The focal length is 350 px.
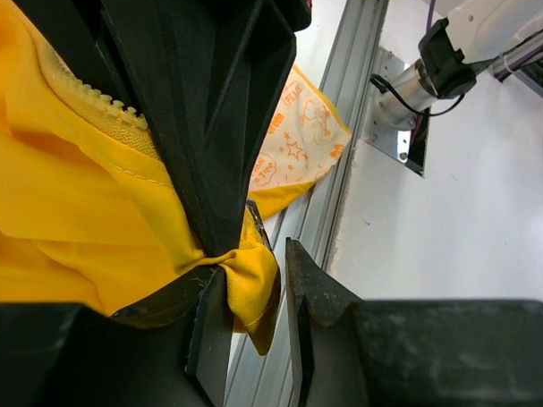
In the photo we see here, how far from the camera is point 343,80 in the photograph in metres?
0.541

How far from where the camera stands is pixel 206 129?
3.76 inches

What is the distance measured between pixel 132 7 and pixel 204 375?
0.085 m

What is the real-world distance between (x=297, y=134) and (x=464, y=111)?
390mm

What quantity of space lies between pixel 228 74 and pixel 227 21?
0.62 inches

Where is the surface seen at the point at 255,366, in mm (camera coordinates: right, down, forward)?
(-17, 171, 367)

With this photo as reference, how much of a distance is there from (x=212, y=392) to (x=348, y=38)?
1.961 ft

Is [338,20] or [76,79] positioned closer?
[76,79]

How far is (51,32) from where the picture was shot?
0.089 meters

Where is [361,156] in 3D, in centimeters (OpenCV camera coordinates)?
(13.0, -6.8, 50.3)

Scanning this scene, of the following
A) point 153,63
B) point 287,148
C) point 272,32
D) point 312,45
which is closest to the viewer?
point 153,63

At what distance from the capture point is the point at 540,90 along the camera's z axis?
0.803 metres

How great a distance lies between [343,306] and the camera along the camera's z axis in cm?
7.8

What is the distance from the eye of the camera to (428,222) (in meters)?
0.525

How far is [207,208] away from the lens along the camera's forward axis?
0.335 feet

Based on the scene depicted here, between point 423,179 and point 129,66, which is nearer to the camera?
point 129,66

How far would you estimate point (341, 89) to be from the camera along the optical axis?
534mm

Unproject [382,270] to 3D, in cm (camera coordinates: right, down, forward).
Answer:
(14.7, 8.9, 46.0)

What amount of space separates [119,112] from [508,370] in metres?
0.095

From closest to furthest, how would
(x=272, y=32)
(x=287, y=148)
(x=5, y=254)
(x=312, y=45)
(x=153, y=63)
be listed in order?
(x=153, y=63), (x=272, y=32), (x=5, y=254), (x=287, y=148), (x=312, y=45)

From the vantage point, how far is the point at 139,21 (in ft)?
0.254

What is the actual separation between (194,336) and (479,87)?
2.652ft

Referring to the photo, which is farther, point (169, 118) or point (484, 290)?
point (484, 290)
